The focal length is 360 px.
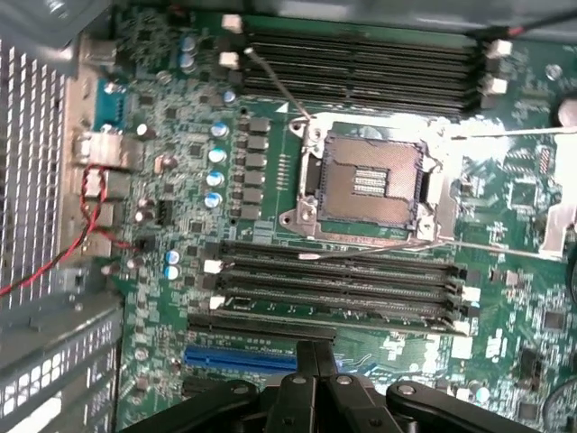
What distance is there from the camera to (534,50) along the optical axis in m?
0.206

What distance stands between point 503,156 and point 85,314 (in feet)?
0.838

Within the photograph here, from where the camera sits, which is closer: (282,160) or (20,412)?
(20,412)

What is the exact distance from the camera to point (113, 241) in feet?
0.669

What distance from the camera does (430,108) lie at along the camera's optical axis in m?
0.206

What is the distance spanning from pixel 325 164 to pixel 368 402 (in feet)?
0.469

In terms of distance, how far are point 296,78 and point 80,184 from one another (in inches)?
5.26

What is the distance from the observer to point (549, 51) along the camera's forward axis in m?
0.206

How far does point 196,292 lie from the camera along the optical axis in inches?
8.63

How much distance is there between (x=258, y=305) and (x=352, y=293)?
0.058m

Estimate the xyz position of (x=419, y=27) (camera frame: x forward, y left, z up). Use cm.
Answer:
(20.5, -7.7, 11.3)

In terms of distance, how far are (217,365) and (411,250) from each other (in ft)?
0.444

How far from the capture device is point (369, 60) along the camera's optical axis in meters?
0.207

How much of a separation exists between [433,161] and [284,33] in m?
0.116

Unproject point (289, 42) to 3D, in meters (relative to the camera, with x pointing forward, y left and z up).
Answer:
(0.207, -0.001, 0.104)

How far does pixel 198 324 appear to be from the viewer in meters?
0.210

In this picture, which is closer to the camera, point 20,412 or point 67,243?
point 20,412

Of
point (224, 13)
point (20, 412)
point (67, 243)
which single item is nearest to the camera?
point (20, 412)

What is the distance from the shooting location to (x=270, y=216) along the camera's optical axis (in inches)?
8.47

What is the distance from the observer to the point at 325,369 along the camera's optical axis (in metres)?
0.119

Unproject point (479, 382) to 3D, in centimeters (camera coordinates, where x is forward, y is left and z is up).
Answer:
(21.7, -11.8, -10.0)

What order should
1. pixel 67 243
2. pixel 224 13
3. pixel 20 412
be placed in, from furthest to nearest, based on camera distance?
pixel 224 13 > pixel 67 243 > pixel 20 412
